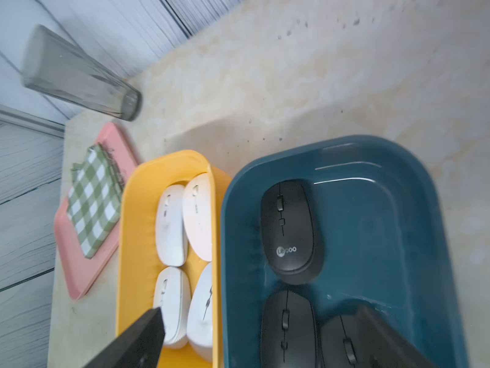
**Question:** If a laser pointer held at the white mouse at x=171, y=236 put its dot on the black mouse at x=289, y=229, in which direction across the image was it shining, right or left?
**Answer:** right

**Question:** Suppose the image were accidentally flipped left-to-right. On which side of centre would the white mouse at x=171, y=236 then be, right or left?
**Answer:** right

